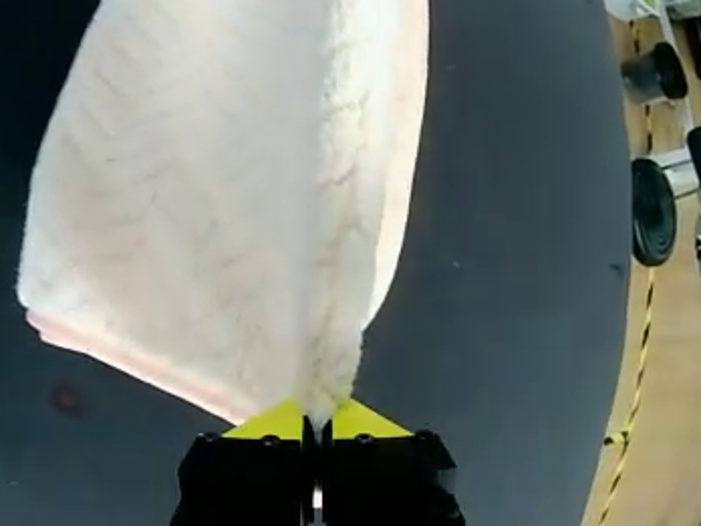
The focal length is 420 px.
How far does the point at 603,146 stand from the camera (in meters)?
0.310

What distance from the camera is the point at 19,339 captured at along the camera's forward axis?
0.164 m

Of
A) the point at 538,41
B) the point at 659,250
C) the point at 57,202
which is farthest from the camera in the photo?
the point at 659,250

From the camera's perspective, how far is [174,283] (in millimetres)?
174

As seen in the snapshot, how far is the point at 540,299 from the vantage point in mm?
275

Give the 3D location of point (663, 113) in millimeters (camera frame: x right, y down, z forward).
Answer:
(1493, -680, 1507)

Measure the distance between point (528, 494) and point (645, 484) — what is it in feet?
6.494

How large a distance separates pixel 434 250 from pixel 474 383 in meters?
0.089

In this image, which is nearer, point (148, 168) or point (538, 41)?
point (148, 168)

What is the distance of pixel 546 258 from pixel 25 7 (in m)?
0.383

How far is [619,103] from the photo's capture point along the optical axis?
325 mm

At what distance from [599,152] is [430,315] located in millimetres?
216

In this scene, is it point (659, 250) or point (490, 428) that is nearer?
point (490, 428)

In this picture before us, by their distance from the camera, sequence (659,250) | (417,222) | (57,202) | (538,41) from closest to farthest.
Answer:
(57,202)
(417,222)
(538,41)
(659,250)

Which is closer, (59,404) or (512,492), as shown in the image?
(59,404)

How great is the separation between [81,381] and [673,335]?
2.132 m

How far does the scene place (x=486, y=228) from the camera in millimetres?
260

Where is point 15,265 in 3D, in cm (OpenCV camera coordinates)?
(-16.8, 0.2, 16.5)

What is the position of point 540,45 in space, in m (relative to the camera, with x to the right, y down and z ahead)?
(0.160, -0.176, 0.291)

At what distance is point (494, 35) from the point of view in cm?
27.3

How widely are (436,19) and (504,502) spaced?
350 millimetres

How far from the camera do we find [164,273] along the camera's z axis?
0.174 meters

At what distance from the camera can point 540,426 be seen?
0.904 ft
